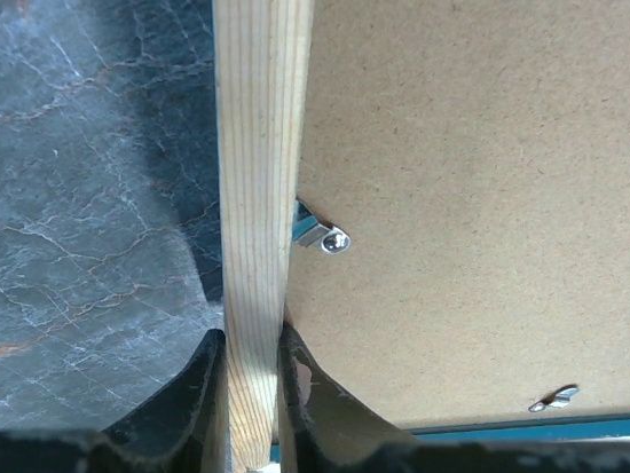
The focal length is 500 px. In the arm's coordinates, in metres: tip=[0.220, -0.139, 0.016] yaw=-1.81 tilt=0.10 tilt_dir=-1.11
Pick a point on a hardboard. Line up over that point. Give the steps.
Hardboard: pixel (520, 165)
Where the gripper would land: (253, 338)
Offset right in the image ~ 0.061 m
Offset up in the image ~ 0.056 m
Image right, in the arm's axes = (cos(yaw), sin(yaw)) = (cos(-1.81), sin(-1.81)) = (-0.237, -0.972)
Image up, in the arm's axes = (-sin(yaw), cos(yaw)) = (0.972, -0.237)
Move = offset right * image right + offset up * image up = 0.061 * (-0.237, -0.972) + 0.056 * (0.972, -0.237) = (0.040, -0.073) m
New position = tip + move = (0.220, -0.139) + (0.040, -0.073) = (0.260, -0.212) m
Length of the move = sqrt(0.040**2 + (-0.073)**2) = 0.083 m
Lined up before moving (within 0.02 m)? 0.083 >= 0.02, so no
